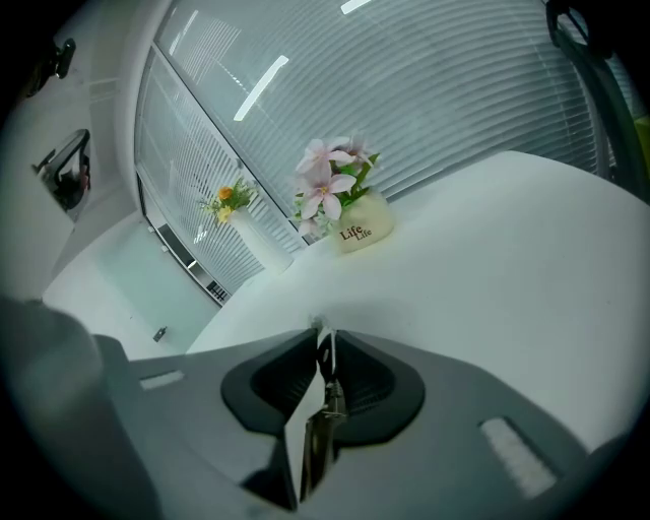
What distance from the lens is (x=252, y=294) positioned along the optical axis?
1.714 ft

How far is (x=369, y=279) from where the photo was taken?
19.5 cm

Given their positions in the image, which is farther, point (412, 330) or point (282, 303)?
point (282, 303)

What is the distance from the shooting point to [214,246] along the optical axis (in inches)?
33.01

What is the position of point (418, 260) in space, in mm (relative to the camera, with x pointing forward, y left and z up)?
(161, -107, -6)

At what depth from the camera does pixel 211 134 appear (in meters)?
0.41

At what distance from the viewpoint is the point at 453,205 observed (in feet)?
0.62

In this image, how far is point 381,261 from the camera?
0.683ft

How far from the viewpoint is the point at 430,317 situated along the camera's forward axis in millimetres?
105

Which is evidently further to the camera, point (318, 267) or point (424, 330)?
point (318, 267)

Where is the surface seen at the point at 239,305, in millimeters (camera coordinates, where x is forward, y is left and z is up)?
(530, 334, -191)

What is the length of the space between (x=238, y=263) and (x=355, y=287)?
0.85 metres

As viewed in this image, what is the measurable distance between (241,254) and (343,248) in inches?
27.33

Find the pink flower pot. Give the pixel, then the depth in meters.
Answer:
(359, 229), 0.250 meters

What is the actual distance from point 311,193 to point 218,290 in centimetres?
256.7

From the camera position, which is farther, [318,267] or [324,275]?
[318,267]

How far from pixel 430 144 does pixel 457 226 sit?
10.48 inches

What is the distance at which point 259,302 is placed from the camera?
403 mm
